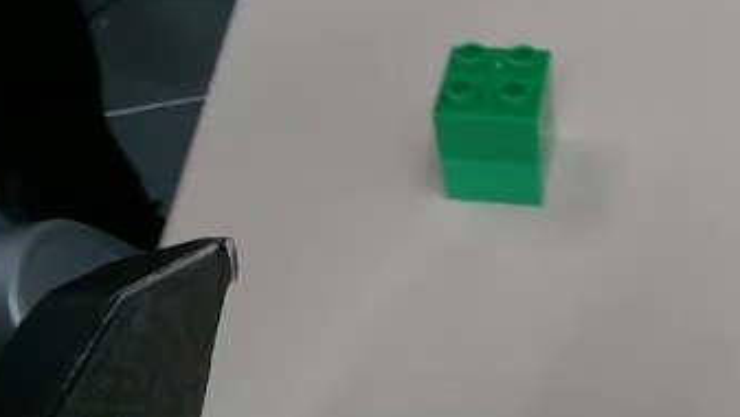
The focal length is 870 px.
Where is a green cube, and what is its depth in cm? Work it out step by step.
Position in the image: (492, 110)
Edges: (492, 49), (492, 200)
Size in the image = 200 − 49 = 151 px
True size ≈ 4.5 cm
Distance from the camera = focal length × true size / size in the image = 870 × 4.5 / 151 = 25.9 cm
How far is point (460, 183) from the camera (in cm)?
26.0
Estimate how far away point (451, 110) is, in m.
0.242
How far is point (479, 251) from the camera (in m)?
0.254
